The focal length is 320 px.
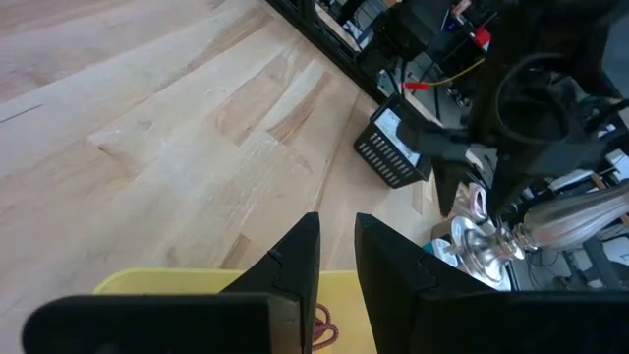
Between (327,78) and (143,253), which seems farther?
(327,78)

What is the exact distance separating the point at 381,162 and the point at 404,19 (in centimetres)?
23.4

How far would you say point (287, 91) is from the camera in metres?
0.428

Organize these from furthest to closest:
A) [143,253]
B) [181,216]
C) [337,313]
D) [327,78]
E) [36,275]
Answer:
[327,78] → [337,313] → [181,216] → [143,253] → [36,275]

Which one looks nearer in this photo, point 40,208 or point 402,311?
point 402,311

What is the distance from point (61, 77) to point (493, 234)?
0.502 meters

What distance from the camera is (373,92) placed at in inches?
23.35

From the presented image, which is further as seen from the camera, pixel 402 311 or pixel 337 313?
pixel 337 313

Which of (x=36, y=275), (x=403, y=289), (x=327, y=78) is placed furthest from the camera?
(x=327, y=78)

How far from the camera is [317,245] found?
8.2 centimetres

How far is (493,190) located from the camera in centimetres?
35.5

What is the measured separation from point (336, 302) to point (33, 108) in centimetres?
25.8

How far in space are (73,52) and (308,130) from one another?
246mm

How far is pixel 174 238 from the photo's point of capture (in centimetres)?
23.0

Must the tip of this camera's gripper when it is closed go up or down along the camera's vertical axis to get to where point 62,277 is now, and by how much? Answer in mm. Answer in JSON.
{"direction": "down", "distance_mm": 39}

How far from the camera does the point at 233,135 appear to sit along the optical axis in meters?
0.322

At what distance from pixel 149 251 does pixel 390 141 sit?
31.2cm

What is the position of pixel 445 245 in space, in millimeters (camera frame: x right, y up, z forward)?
(166, -87, 400)

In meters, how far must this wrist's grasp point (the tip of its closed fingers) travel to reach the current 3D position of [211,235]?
0.169

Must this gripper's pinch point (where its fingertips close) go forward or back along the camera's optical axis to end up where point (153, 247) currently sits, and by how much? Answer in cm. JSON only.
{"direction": "forward", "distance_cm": 10.9}

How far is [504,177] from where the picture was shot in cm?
34.0

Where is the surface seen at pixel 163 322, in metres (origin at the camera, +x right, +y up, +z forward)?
(-0.016, -0.016, 0.034)

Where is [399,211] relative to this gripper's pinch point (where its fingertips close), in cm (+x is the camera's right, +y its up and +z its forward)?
(10.8, -3.1, 33.3)

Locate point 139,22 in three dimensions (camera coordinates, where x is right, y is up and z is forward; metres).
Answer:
(-0.178, 0.157, 0.324)

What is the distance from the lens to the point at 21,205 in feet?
0.603

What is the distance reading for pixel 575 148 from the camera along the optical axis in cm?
24.5

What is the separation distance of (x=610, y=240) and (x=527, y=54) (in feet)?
12.357
